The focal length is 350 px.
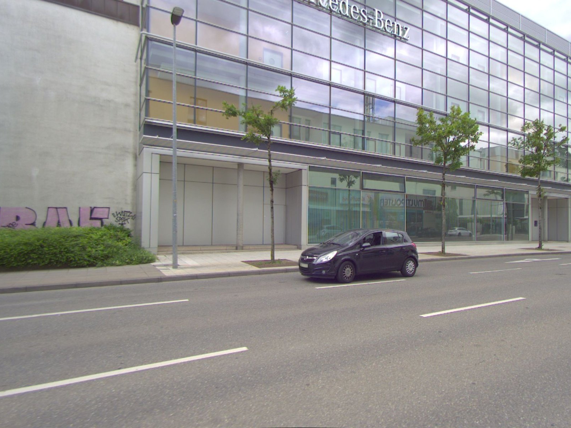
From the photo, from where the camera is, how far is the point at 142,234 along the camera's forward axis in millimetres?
14893

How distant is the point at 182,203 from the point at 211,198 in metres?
1.48

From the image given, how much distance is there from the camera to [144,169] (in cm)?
1496

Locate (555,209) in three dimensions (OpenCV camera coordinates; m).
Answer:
(25.54, -0.37, 31.99)

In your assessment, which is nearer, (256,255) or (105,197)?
(256,255)

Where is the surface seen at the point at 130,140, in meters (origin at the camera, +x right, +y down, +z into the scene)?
(-7.56, -3.45, 17.59)

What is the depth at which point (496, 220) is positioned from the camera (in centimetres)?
2680

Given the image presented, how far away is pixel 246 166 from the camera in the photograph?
18.5 m

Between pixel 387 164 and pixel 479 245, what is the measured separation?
847 centimetres

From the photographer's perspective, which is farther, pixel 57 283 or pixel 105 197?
pixel 105 197

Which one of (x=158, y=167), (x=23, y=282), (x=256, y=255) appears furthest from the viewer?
(x=158, y=167)

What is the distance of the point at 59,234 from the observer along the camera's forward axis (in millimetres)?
12058

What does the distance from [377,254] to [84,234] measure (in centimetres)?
981

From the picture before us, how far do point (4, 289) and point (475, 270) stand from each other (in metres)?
13.1

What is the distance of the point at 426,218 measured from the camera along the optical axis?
58.4 m

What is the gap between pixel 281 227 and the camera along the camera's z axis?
1996cm

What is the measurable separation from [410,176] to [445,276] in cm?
1388

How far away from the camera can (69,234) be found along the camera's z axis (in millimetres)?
12365

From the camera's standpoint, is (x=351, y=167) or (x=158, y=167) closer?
(x=158, y=167)

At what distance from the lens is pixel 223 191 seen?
18.4 metres

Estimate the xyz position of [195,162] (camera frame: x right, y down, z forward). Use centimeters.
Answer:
(-447, -245, 1780)

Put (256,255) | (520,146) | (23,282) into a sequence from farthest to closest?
(520,146)
(256,255)
(23,282)

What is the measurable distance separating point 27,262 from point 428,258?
1483 centimetres
